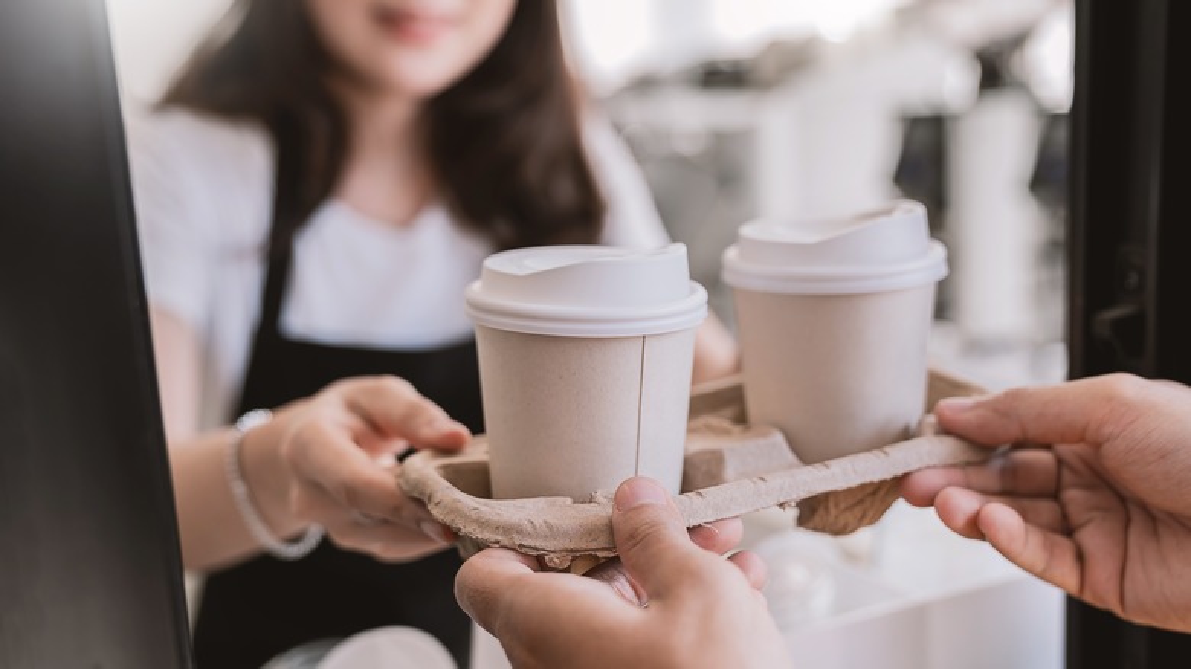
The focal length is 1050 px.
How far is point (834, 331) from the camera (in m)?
0.588
